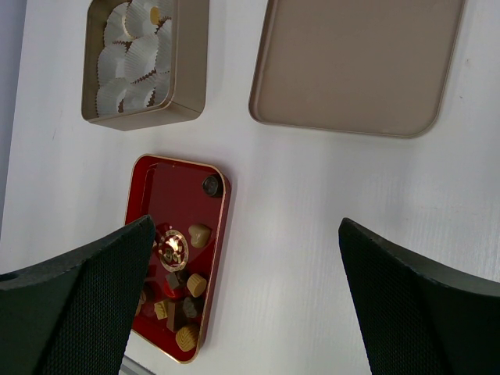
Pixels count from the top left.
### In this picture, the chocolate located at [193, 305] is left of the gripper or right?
Left

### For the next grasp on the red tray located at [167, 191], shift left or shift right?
Left

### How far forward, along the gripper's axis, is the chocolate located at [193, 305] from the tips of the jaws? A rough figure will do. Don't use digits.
Forty-one millimetres

